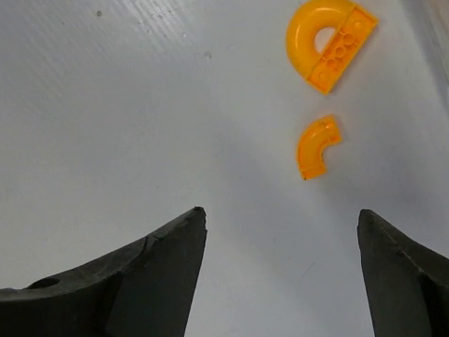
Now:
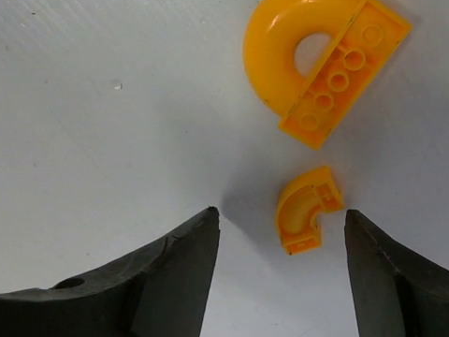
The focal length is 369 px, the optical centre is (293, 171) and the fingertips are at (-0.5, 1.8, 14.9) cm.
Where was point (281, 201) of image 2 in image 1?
[301, 137]
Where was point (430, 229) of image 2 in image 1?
[400, 165]
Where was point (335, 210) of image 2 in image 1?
[338, 144]
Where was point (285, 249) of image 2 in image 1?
[301, 174]
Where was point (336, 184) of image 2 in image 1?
[337, 129]
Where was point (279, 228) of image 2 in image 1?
[298, 157]
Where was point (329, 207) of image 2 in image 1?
[334, 142]
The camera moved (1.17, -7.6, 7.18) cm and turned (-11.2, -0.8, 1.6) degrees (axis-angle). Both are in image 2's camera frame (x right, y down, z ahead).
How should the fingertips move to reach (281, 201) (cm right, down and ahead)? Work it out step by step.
Match in image 1: (301, 137)
Lens distortion: small
Without the rotation = (301, 137) rotated by (11.2, 0.8, -1.6) degrees = (305, 62)
Shift in y = 62 - 201 = -139 px
Pixels from centre = 62 - 171 = -109 px
Depth = (focal length × move down - pixels from centre × move ahead) / shift = (369 × (-7.6) - (-109) × 7.18) / (-139) = (-2804.4 - (-782.62)) / (-139) = -2021.78 / (-139) = 14.5 cm
Right of the camera = (x - centre x) × depth / focal length = (281 - 293) × 14.5 / 369 = -0.5 cm
Down from the camera = (y - centre y) × depth / focal length = (201 - 171) × 14.5 / 369 = 1.2 cm
From the fingertips = (right, down, depth) - fingertips = (-0.5, 1.2, 14.5) - (-0.5, 1.8, 14.9) = (0.0, -0.6, -0.4) cm
Would closing now pinch that exact spot? yes
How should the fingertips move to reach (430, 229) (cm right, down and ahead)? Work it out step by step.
Match in image 1: (400, 165)
Lens distortion: small
Without the rotation = (400, 165) rotated by (11.2, 0.8, -1.6) degrees = (407, 88)
Shift in y = 88 - 229 = -141 px
Pixels from centre = 88 - 171 = -83 px
Depth = (focal length × move down - pixels from centre × move ahead) / shift = (369 × (-7.6) - (-83) × 7.18) / (-141) = (-2804.4 - (-595.94)) / (-141) = -2208.46 / (-141) = 15.7 cm
Right of the camera = (x - centre x) × depth / focal length = (430 - 293) × 15.7 / 369 = 5.8 cm
Down from the camera = (y - centre y) × depth / focal length = (229 - 171) × 15.7 / 369 = 2.5 cm
From the fingertips = (right, down, depth) - fingertips = (5.8, 2.5, 15.7) - (-0.5, 1.8, 14.9) = (6.3, 0.7, 0.8) cm
Would closing now pinch that exact spot? no
